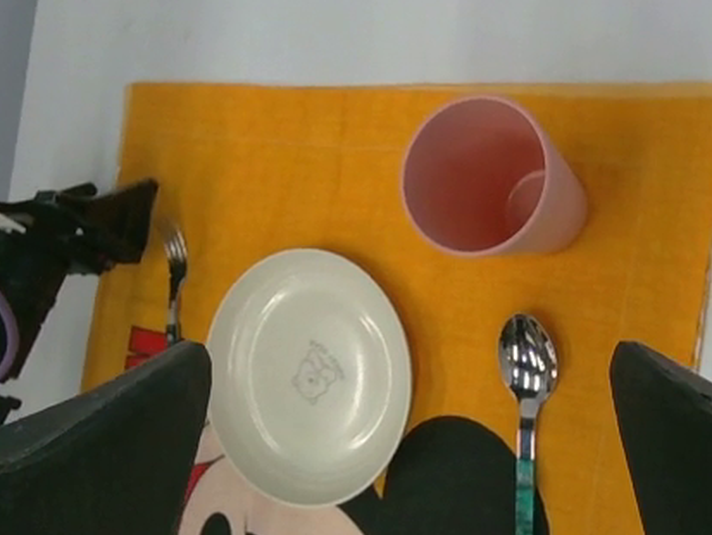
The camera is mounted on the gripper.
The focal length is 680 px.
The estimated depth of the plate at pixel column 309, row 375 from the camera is fifty-six centimetres.
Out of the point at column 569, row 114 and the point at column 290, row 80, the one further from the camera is the point at column 290, row 80.
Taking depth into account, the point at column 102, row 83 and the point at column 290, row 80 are twenty-six centimetres apart.
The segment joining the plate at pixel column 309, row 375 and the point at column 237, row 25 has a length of thirty-three centimetres.
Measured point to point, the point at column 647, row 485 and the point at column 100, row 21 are seventy-seven centimetres apart.
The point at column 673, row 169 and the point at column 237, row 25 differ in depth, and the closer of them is the point at column 673, row 169.
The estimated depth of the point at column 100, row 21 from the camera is seventy-five centimetres.
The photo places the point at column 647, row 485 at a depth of twelve centimetres.
